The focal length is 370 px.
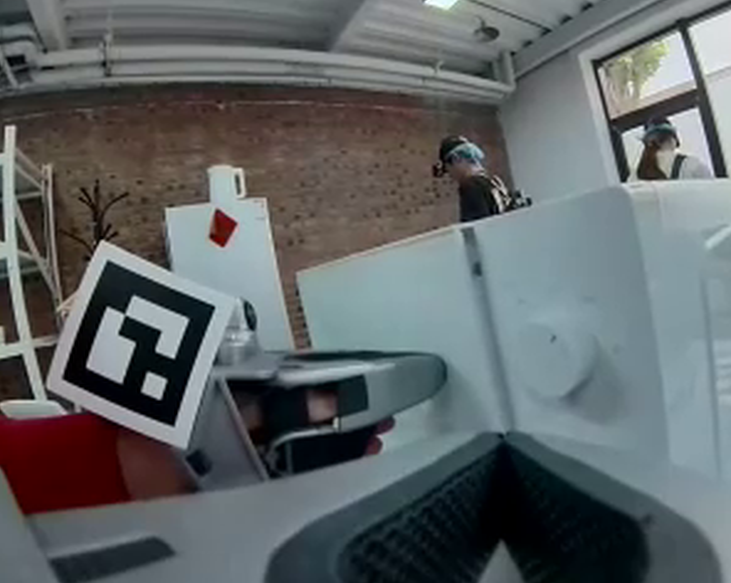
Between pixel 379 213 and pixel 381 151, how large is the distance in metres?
0.522

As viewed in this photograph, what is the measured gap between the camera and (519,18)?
7.998 feet

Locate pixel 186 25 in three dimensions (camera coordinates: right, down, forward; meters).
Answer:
(-1.363, -1.733, 2.298)

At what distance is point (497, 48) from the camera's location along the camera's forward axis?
2.929 metres

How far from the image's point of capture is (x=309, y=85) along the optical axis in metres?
2.735

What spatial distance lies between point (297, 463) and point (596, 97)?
11.582 ft

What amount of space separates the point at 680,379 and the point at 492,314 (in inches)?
3.96

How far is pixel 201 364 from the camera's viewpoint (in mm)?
158

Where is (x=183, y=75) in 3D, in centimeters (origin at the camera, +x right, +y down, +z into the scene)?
(-125.9, -132.7, 227.2)

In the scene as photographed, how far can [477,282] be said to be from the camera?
0.195m

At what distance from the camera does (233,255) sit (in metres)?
2.020

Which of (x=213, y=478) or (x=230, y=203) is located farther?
(x=230, y=203)

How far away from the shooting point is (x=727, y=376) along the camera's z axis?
16.5cm

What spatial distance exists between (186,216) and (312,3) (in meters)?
1.648

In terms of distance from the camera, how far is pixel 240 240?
203.7 centimetres

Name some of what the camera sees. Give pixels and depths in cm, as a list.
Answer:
- knob [561,354]: 14.4 cm

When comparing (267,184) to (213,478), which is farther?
(267,184)

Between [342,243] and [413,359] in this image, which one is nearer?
[413,359]
